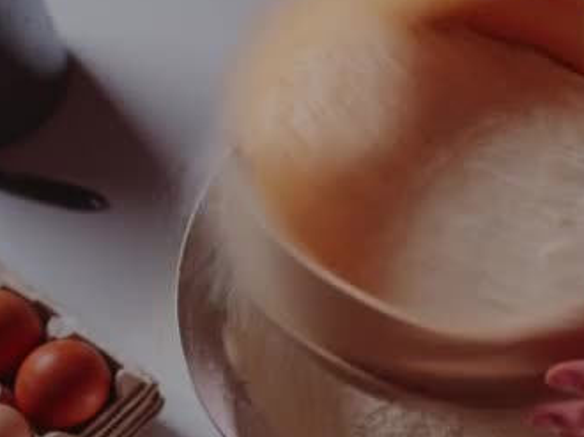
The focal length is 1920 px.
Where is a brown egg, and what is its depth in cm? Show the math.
Pixel: (62, 384)
Edges: (20, 409), (105, 361)
Span in pixels = sqrt((105 - 20)^2 + (409 - 361)^2) = 98 px
Real span ≈ 4.6 cm
Depth = focal length * real span / span in pixels = 1920 * 4.6 / 98 = 90.1 cm
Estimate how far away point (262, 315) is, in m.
0.873
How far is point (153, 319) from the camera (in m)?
0.994
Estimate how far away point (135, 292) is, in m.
1.002
